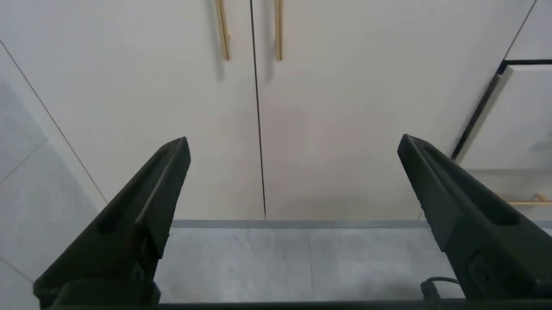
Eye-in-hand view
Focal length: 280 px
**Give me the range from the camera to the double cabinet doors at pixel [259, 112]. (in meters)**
about 0.514m

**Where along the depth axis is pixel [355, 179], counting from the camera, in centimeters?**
about 63.1cm

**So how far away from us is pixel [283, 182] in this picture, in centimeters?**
about 64.1cm

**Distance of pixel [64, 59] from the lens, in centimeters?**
about 45.6cm

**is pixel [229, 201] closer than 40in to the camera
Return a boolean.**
true

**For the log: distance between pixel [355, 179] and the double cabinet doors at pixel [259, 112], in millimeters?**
about 274mm

